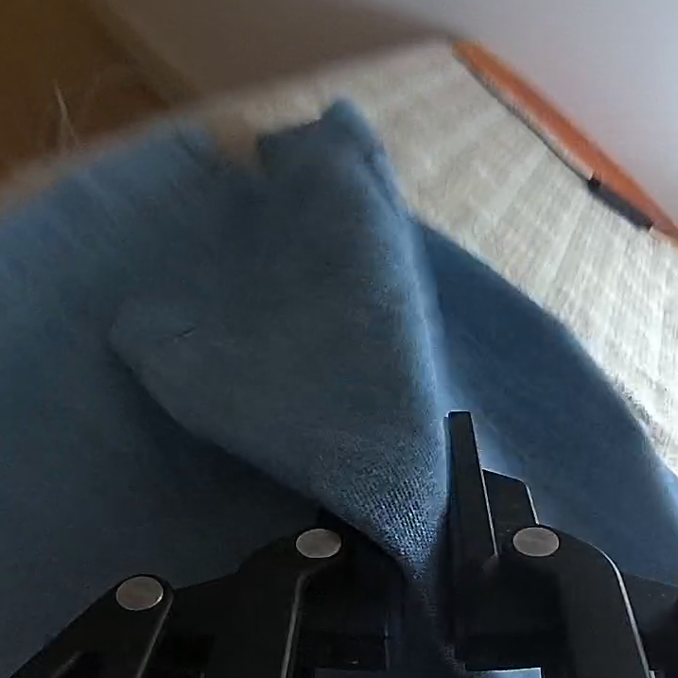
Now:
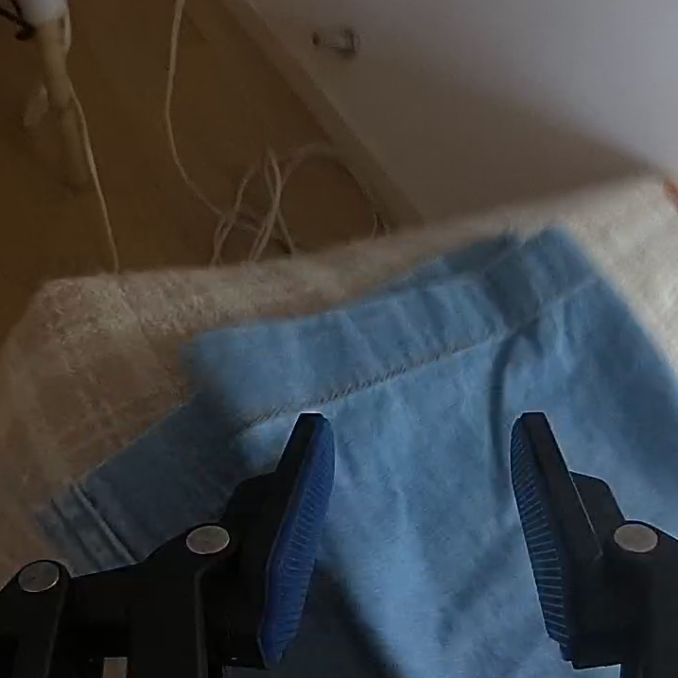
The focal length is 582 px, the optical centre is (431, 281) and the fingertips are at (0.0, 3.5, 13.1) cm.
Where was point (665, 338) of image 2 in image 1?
[416, 208]
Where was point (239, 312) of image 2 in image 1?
out of view
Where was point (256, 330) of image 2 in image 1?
out of view
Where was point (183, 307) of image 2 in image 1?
out of view
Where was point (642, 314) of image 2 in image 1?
[390, 184]
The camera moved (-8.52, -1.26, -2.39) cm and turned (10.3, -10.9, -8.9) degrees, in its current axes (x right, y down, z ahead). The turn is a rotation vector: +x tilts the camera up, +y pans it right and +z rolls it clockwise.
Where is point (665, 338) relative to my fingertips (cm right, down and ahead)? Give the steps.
Same point in image 1: (416, 208)
Lens distortion: too large to triangulate
Depth ~ 31.4 cm
Right of the camera ~ 13.4 cm
Down from the camera ~ 3.2 cm
Offset = (right, down, depth) - fingertips = (13.4, 3.2, 31.4) - (0.0, 3.5, 13.1) = (13.4, -0.3, 18.3) cm
Is that point where the fingertips would close? no
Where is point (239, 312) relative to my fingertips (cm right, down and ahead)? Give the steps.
Same point in image 1: out of view, so can't triangulate
Depth ~ 16.6 cm
Right of the camera ~ -5.7 cm
Down from the camera ~ 0.9 cm
Offset = (right, down, depth) - fingertips = (-5.7, 0.9, 16.6) - (0.0, 3.5, 13.1) = (-5.7, -2.6, 3.5) cm
Is that point where the fingertips would close? no
